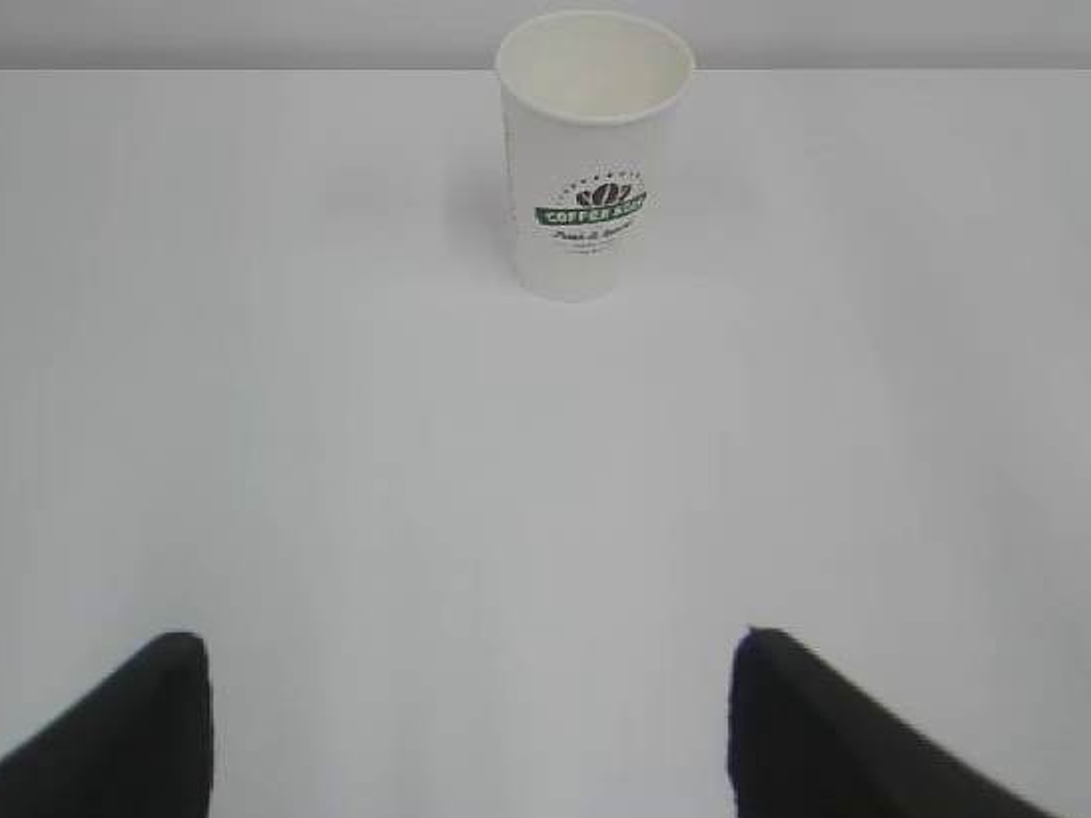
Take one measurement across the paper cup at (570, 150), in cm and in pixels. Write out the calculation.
Real size ≈ 7.8 cm
Edge pixels: (503, 131), (658, 176)
Apparent size = √((658 − 503)² + (176 − 131)²) = 161 px
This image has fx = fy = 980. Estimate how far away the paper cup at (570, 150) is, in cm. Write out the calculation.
Distance = focal length × real size / apparent size = 980 × 7.8 / 161 = 47.5 cm
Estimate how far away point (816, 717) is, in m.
0.10
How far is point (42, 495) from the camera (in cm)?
43.4
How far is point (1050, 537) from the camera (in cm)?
43.1
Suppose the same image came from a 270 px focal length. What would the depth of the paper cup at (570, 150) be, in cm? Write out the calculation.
Distance = focal length × real size / apparent size = 270 × 7.8 / 161 = 13.1 cm
